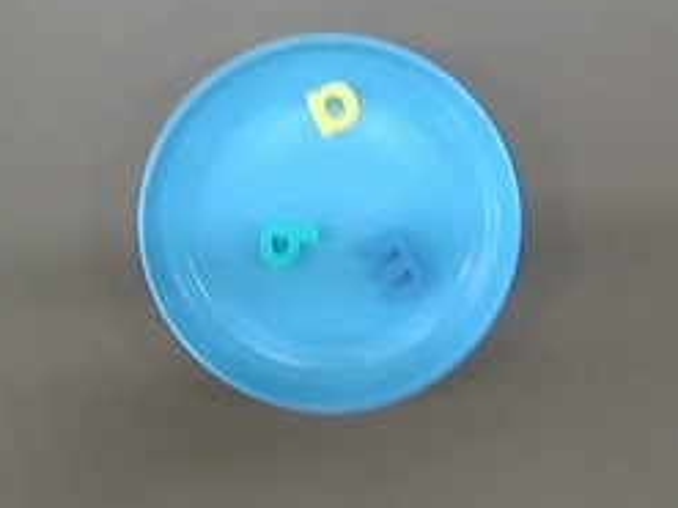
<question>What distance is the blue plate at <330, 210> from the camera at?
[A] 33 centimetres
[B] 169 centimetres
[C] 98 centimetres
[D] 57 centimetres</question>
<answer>[D]</answer>
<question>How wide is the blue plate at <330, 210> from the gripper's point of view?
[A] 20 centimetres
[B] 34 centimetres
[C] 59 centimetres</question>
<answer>[A]</answer>
